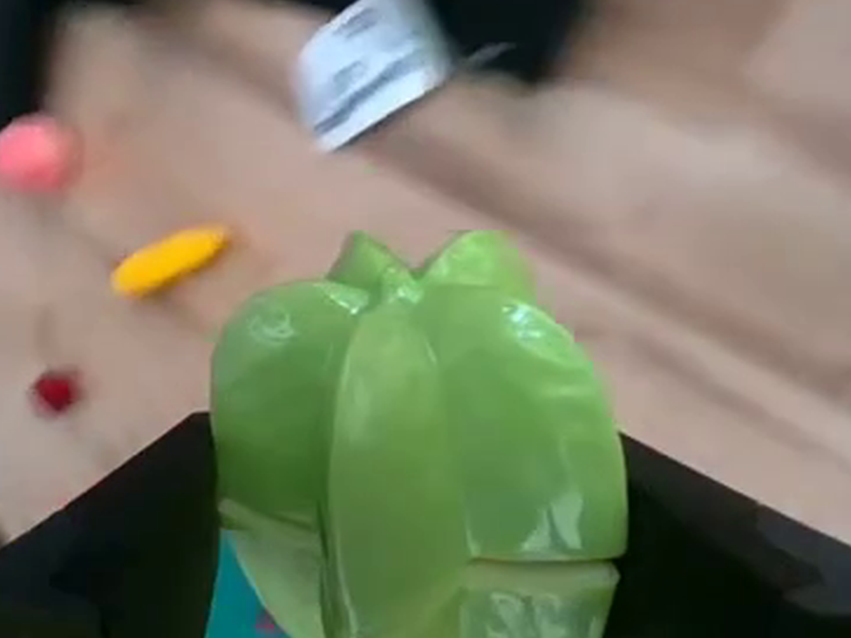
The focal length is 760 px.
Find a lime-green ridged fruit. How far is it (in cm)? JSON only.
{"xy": [418, 439], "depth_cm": 8.6}
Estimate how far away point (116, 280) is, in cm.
31.7
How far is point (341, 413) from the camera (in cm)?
8.5
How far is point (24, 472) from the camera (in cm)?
42.7
